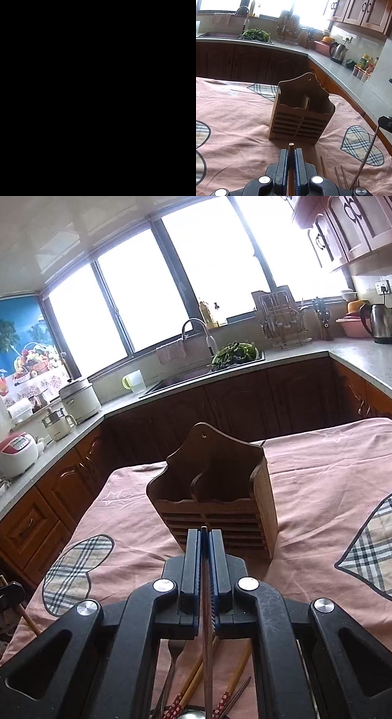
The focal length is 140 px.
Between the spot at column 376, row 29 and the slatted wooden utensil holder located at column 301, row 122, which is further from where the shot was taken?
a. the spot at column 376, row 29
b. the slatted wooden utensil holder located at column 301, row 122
a
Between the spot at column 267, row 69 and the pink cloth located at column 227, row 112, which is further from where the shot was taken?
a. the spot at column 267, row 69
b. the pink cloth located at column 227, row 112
a
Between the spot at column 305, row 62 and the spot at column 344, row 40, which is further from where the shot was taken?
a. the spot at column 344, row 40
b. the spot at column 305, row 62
a
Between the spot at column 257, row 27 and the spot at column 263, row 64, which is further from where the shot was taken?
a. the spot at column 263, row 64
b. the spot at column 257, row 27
b
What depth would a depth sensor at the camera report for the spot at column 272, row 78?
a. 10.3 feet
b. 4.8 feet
b
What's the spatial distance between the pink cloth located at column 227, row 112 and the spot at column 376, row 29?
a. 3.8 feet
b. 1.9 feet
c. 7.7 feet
a
